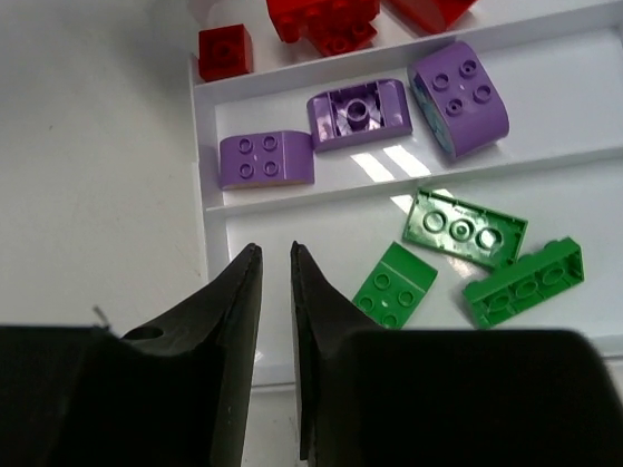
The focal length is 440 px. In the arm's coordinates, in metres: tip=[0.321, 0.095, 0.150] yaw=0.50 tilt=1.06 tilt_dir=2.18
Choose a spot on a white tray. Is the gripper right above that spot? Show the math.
White tray: pixel (557, 29)
Spot straight below the gripper: (323, 266)
Error right in the image ≈ 0.144 m
Error up in the image ≈ 0.141 m
Image right, in the arm's axes = (cos(yaw), sin(yaw)) = (cos(0.50), sin(0.50)) = (0.878, 0.479)
Image up, in the arm's axes = (-sin(yaw), cos(yaw)) = (-0.479, 0.878)
Move = error right × image right + error up × image up = 0.144 × (0.878, 0.479) + 0.141 × (-0.479, 0.878) = (0.059, 0.193) m
Goal = tip + move = (0.321, 0.095) + (0.059, 0.193) = (0.380, 0.288) m
Distance to move = √(0.059² + 0.193²) = 0.202 m
Lined up (within 0.02 m)? 0.202 ≥ 0.02, so no
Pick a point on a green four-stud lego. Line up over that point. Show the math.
Green four-stud lego: pixel (464, 230)
Spot straight below the gripper: (323, 266)
Error right in the image ≈ 0.085 m
Error up in the image ≈ 0.021 m
Image right, in the arm's axes = (cos(yaw), sin(yaw)) = (cos(0.50), sin(0.50)) = (0.878, 0.479)
Image up, in the arm's axes = (-sin(yaw), cos(yaw)) = (-0.479, 0.878)
Move = error right × image right + error up × image up = 0.085 × (0.878, 0.479) + 0.021 × (-0.479, 0.878) = (0.065, 0.059) m
Goal = tip + move = (0.321, 0.095) + (0.065, 0.059) = (0.386, 0.154) m
Distance to move = √(0.065² + 0.059²) = 0.088 m
Lined up before the move (within 0.02 m)? 0.088 ≥ 0.02, so no
